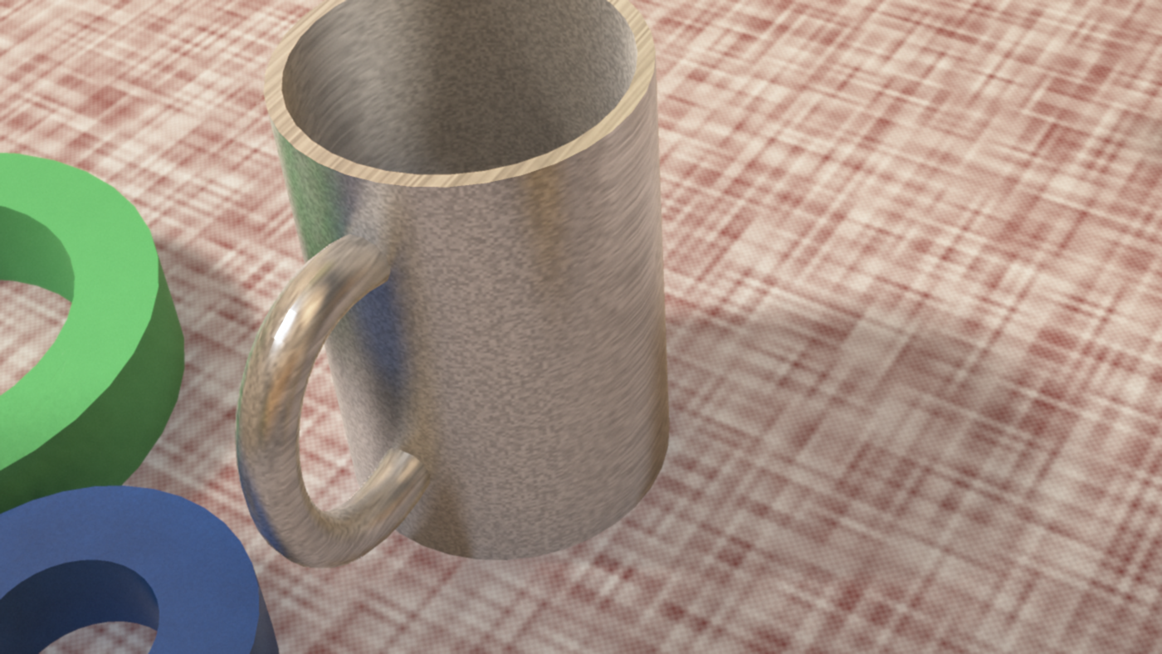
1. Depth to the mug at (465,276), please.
26.4 centimetres
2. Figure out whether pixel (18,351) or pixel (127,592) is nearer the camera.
Pixel (127,592)
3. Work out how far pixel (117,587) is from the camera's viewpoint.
30.3 centimetres
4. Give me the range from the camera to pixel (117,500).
30.8 centimetres
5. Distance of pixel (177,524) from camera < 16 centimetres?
Nope
